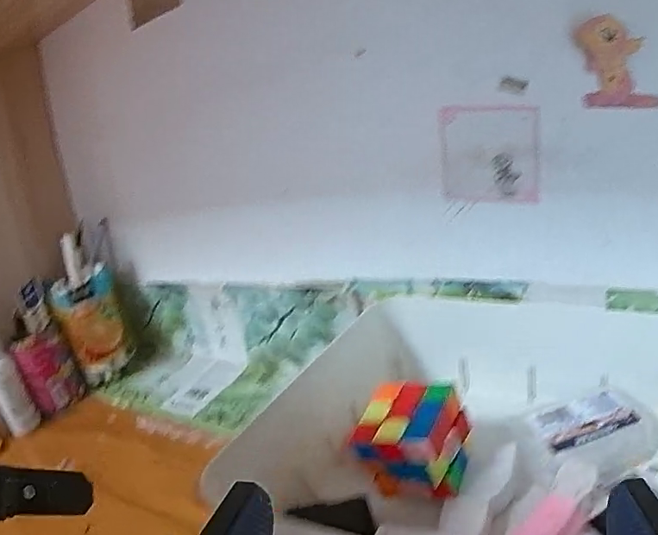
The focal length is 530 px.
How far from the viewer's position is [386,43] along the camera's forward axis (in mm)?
369

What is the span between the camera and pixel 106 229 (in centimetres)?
63.5

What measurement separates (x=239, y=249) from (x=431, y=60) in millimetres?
263

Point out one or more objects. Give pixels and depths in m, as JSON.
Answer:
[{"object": "colourful cube", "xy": [411, 438], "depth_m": 0.289}]

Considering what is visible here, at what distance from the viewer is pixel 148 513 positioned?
38.3 cm

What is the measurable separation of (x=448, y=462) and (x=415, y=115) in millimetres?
243

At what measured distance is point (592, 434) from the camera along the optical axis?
0.302 m

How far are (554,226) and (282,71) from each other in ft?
0.822

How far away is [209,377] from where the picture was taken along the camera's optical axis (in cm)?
57.1

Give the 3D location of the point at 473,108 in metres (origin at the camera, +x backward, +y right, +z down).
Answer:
(-0.353, 0.096, -0.113)

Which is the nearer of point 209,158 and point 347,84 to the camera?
point 347,84

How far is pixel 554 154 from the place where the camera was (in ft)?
1.092

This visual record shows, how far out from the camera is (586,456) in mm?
291

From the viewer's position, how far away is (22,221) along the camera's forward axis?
0.600m

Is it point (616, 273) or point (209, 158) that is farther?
point (209, 158)

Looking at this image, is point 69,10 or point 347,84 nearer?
point 347,84

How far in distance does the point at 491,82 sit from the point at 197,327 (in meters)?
0.421

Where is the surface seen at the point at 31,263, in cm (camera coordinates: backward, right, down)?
(-61.1, -38.6, -1.9)
